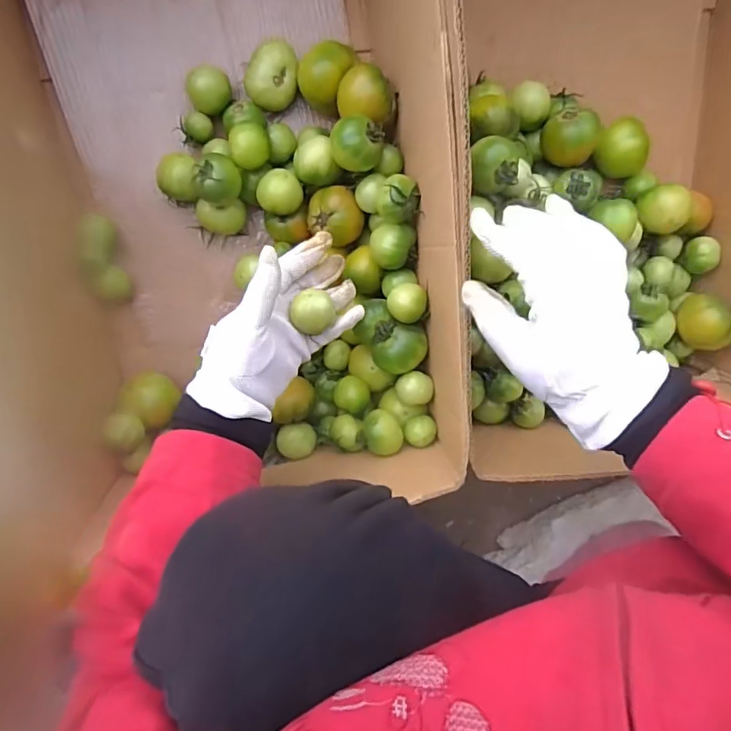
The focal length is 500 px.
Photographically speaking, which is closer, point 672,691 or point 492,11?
point 672,691

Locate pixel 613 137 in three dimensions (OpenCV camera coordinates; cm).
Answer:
(25.2, -23.2, 51.3)

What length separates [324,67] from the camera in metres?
0.47

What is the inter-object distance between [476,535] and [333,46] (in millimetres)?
560

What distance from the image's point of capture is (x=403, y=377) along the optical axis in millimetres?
495

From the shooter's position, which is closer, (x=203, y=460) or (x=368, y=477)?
(x=203, y=460)

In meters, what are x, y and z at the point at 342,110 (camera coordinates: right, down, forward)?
(-0.022, -0.237, 0.470)

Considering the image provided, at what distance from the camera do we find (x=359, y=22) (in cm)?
51.5

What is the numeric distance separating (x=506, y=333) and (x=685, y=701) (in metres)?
0.21

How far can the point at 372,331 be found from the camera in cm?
48.8

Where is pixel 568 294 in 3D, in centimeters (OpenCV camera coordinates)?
(13.1, -4.6, 32.7)

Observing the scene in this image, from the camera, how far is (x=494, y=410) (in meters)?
0.51

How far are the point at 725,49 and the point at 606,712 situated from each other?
0.64 m

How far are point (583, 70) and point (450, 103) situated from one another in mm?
291

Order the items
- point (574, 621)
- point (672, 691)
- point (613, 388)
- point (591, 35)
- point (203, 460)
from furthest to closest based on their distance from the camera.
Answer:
point (591, 35)
point (203, 460)
point (613, 388)
point (574, 621)
point (672, 691)

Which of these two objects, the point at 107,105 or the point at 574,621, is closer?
the point at 574,621

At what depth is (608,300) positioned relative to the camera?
0.34 meters

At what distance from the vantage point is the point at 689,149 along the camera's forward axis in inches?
21.98

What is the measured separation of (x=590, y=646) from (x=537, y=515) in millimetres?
441

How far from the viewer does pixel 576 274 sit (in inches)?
13.05

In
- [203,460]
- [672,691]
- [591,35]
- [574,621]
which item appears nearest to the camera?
[672,691]

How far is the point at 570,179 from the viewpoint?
0.48 m

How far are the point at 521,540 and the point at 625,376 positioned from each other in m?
0.36
